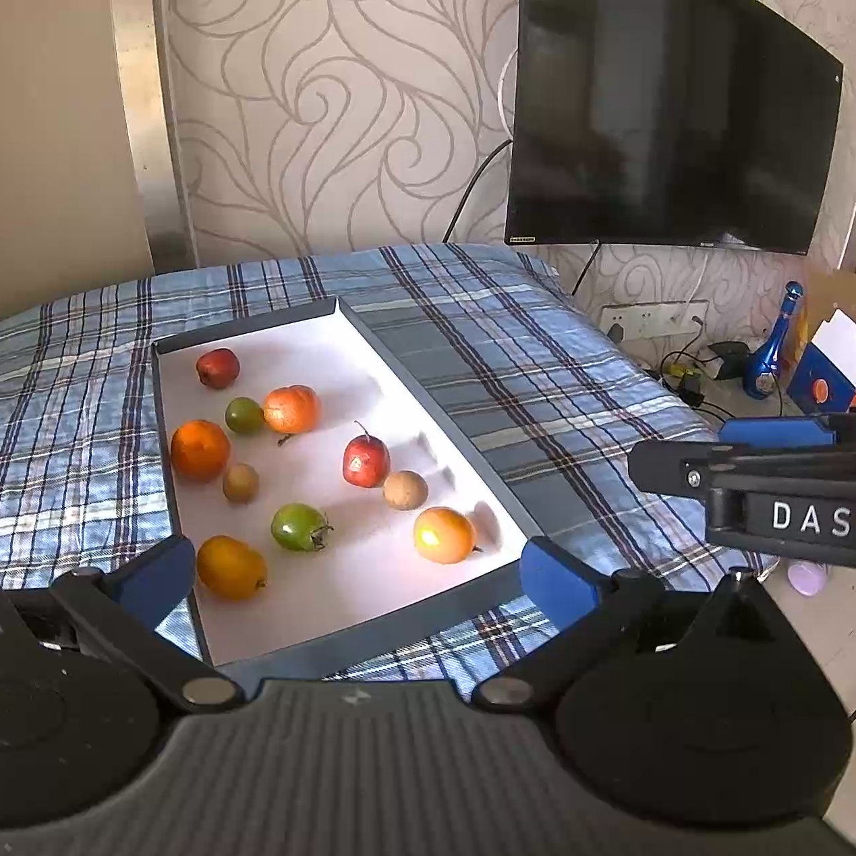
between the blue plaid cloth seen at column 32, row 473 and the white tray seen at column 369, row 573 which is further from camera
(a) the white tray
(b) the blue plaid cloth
(b)
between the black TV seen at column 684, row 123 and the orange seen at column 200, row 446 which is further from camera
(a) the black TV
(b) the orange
(a)
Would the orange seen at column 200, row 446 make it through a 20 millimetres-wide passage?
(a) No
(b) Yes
(a)
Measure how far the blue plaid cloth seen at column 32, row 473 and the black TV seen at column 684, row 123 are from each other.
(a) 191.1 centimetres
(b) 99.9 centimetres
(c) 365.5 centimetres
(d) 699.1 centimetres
(b)
